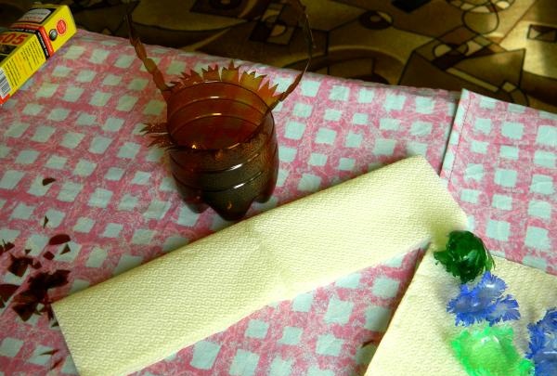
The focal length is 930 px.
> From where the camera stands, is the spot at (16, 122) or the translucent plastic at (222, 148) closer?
the translucent plastic at (222, 148)
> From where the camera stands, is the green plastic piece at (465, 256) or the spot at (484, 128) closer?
the green plastic piece at (465, 256)
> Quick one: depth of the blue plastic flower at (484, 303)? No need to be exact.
29 inches
